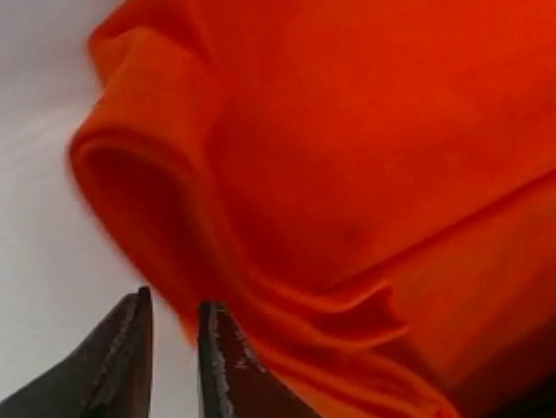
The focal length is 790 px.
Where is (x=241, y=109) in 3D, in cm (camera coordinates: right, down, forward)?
(-1.0, -2.6, 20.9)

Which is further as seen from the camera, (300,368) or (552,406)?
(552,406)

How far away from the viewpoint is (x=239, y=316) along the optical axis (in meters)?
0.21

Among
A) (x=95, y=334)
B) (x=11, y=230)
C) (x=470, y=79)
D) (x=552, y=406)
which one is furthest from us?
(x=552, y=406)

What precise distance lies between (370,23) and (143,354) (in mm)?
121

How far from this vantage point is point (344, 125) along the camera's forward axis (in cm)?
22.2

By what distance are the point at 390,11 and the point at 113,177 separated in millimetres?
89

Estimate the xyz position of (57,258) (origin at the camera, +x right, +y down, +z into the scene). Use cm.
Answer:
(-6.2, 1.4, 21.5)

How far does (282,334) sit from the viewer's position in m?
0.22

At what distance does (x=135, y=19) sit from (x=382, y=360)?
5.01 inches

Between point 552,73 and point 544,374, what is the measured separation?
0.374ft

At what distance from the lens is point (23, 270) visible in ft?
0.70

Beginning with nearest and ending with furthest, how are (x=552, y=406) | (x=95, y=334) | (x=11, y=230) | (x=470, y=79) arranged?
(x=95, y=334) < (x=11, y=230) < (x=470, y=79) < (x=552, y=406)

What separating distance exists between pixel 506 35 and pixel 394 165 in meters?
0.05

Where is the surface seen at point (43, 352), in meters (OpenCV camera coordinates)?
(-0.070, 0.043, 0.227)

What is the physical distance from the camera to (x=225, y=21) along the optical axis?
19.8 cm

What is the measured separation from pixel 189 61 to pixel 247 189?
44mm

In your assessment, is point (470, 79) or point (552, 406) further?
point (552, 406)

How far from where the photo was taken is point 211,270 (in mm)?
198

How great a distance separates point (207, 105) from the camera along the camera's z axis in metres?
0.20

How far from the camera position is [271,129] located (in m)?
0.21

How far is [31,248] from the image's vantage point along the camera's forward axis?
0.693 ft
